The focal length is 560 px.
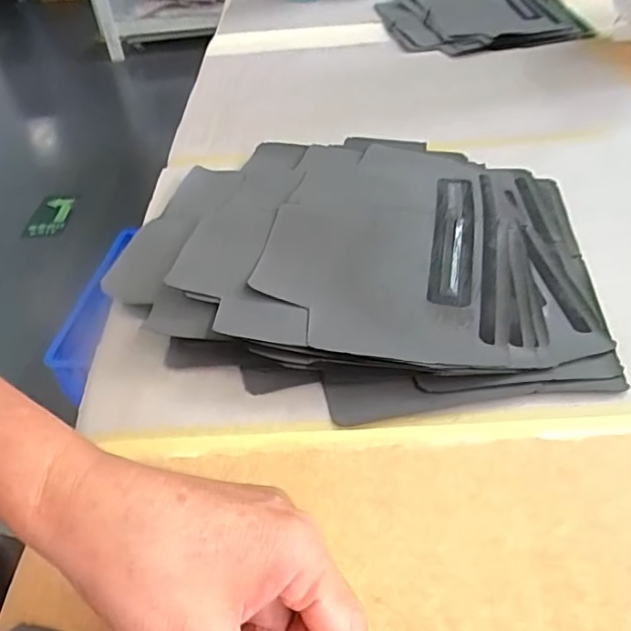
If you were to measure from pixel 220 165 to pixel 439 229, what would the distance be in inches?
10.18

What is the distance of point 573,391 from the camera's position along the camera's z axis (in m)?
0.329

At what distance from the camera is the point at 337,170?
1.660 ft

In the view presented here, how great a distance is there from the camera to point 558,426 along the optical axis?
31.3 cm

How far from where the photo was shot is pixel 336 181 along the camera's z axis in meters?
0.493

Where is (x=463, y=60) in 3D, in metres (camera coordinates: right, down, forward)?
(0.192, -0.331, 0.748)

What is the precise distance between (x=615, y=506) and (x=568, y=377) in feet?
0.275

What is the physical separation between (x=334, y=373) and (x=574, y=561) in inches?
6.05

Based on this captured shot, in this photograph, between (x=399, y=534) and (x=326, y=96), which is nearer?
(x=399, y=534)

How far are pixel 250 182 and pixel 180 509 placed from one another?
1.233 feet

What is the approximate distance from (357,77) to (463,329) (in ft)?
1.661

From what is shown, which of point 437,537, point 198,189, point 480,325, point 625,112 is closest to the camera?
point 437,537

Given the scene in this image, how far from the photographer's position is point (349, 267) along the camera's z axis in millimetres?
399

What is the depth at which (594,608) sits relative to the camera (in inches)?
9.48

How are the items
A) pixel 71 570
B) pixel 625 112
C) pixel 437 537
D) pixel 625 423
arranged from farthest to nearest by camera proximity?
1. pixel 625 112
2. pixel 625 423
3. pixel 437 537
4. pixel 71 570

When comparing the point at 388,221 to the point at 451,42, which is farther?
the point at 451,42

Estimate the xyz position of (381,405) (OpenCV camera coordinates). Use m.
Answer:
(0.038, 0.052, 0.328)

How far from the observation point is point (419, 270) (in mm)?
391

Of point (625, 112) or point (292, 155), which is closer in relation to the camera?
point (292, 155)

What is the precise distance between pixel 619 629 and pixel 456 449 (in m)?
0.103

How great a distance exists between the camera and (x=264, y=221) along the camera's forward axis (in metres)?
0.443

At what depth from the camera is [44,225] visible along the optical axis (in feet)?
6.301

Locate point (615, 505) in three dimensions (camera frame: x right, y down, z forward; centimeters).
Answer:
(14.4, 9.1, 27.5)
